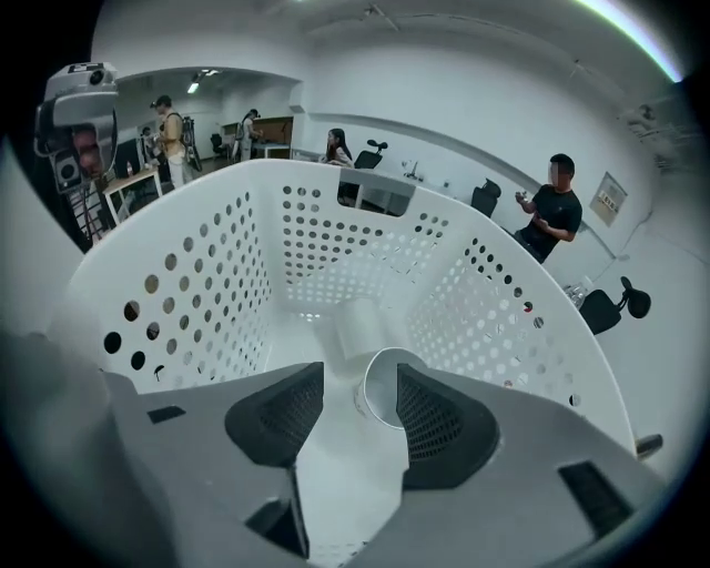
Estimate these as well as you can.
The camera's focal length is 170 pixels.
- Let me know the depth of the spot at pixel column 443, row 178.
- Looks like 196.4 centimetres.
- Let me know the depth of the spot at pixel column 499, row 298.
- Looks like 13.6 centimetres.
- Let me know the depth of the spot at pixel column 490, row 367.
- Looks like 13.2 centimetres.
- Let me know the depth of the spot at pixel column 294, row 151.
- Looks like 253.7 centimetres.
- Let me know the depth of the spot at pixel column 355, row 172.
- Looks like 14.7 centimetres.
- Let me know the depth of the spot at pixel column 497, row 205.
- Looks like 171.6 centimetres.
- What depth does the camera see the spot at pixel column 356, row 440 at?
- Depth: 17.1 centimetres.
